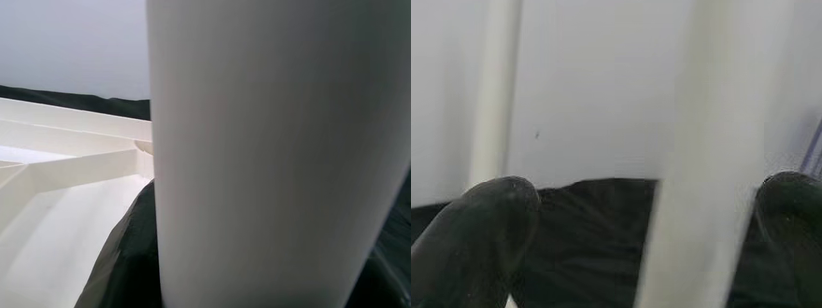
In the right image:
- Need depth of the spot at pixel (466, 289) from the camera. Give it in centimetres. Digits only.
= 6
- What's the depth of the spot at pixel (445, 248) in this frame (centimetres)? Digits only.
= 6
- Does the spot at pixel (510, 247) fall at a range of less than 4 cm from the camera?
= No
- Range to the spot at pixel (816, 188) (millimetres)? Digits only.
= 83
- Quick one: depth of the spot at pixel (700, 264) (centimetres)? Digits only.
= 12
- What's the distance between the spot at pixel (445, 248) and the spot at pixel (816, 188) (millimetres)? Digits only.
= 74
